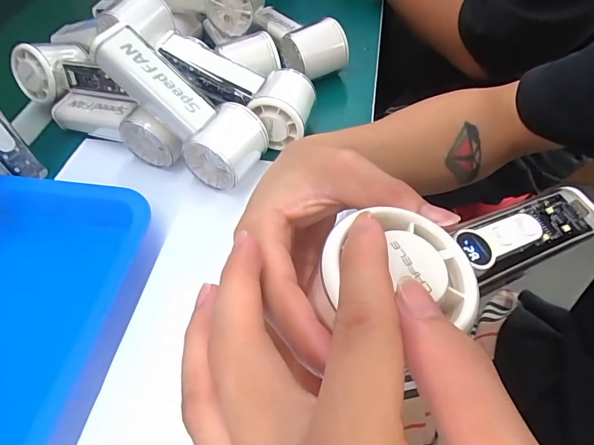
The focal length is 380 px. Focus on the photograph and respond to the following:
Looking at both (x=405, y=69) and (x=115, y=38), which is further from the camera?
(x=405, y=69)

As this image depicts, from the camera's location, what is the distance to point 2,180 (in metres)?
0.322

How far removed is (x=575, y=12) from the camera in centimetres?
38.4

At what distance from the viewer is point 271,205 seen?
0.584 feet

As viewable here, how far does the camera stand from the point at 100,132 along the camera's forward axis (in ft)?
1.234

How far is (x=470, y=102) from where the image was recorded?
12.30 inches

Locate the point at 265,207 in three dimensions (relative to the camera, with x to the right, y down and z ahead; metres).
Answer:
(-0.014, -0.007, 0.177)

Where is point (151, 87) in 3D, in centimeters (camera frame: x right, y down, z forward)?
(-11.8, -10.9, 30.9)

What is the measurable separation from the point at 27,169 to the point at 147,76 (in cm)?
15.6

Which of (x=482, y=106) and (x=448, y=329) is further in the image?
(x=482, y=106)

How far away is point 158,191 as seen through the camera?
360 millimetres

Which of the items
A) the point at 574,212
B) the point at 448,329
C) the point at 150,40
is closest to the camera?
the point at 448,329

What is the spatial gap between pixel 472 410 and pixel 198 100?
30.2 cm

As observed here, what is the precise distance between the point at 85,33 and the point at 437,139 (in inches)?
15.42

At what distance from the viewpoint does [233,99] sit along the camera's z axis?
0.356 meters

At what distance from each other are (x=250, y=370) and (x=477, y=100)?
0.981ft

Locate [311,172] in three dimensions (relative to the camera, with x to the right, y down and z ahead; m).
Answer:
(0.007, -0.024, 0.183)

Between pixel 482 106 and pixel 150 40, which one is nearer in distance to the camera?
pixel 482 106

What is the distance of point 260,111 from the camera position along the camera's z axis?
0.347 meters

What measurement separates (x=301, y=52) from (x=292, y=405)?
1.233 ft

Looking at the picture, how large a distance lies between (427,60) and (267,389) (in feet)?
2.239

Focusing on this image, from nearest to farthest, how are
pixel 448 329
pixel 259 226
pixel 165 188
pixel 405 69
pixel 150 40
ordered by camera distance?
1. pixel 448 329
2. pixel 259 226
3. pixel 165 188
4. pixel 150 40
5. pixel 405 69

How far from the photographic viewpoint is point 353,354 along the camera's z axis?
9.5 cm
